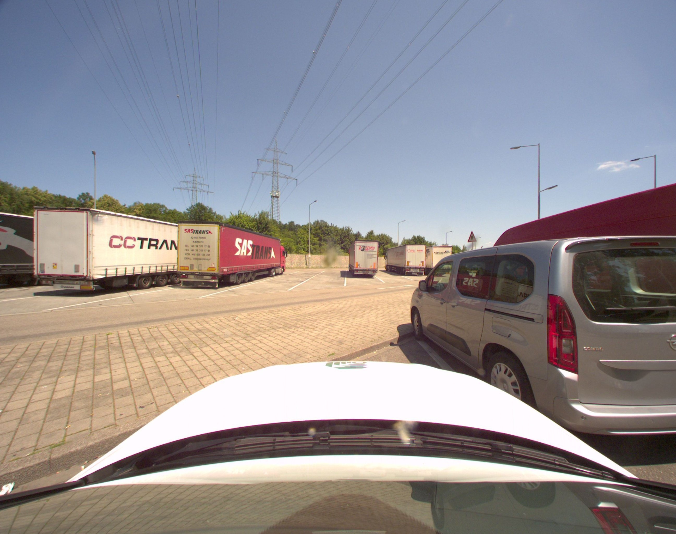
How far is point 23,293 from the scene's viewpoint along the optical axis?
12.5 meters

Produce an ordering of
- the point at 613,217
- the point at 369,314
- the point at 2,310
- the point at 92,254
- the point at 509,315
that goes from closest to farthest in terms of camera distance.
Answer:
the point at 509,315
the point at 613,217
the point at 369,314
the point at 2,310
the point at 92,254

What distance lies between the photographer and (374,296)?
10.9 meters

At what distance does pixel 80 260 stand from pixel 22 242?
6366 mm

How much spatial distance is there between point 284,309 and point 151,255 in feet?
39.8

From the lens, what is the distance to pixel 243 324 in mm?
5990

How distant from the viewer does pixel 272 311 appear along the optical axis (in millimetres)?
7428

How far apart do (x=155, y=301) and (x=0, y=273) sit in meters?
9.84

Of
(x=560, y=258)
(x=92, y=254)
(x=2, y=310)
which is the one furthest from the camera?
(x=92, y=254)

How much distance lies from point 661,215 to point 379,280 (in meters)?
21.4

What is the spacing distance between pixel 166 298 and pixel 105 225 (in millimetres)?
4543

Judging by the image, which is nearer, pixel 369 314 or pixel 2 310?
pixel 369 314

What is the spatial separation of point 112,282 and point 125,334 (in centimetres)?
1072

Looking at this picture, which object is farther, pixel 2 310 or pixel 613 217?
pixel 2 310

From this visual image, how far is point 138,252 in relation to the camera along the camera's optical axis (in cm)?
1401

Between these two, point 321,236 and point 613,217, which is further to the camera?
point 321,236

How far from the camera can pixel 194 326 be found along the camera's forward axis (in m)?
5.76

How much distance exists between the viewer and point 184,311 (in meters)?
8.20

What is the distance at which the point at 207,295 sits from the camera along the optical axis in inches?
514

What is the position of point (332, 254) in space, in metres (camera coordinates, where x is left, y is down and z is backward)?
(2.18, -2.42, -56.03)

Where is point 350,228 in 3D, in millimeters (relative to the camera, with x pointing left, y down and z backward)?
(-2056, -9009, -62898)

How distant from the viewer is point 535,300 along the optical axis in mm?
2189

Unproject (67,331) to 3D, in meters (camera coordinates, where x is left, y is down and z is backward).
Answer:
(6.23, 1.48, -5.74)
